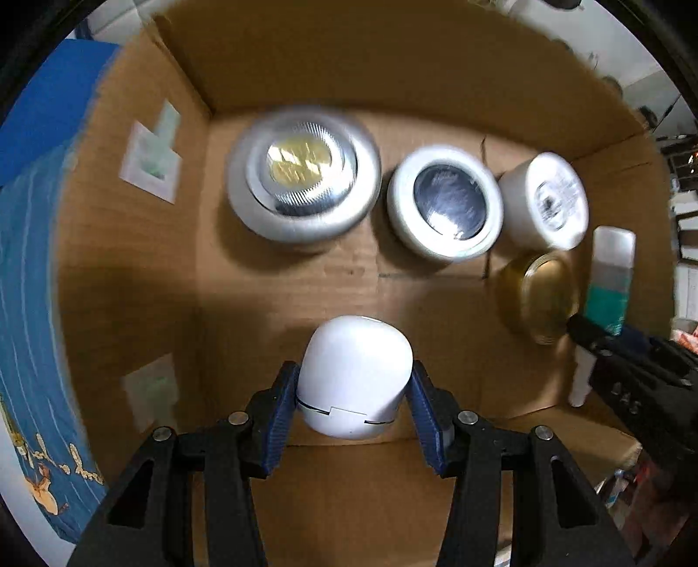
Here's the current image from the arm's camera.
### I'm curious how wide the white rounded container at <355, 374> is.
Roughly 1.6 in.

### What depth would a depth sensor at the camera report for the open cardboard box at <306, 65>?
Roughly 4.2 in.

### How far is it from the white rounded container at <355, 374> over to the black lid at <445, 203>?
Roughly 4.0 in.

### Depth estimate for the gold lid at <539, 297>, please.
Roughly 5.5 in.

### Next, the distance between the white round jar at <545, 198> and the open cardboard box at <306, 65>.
Roughly 6.3 in.

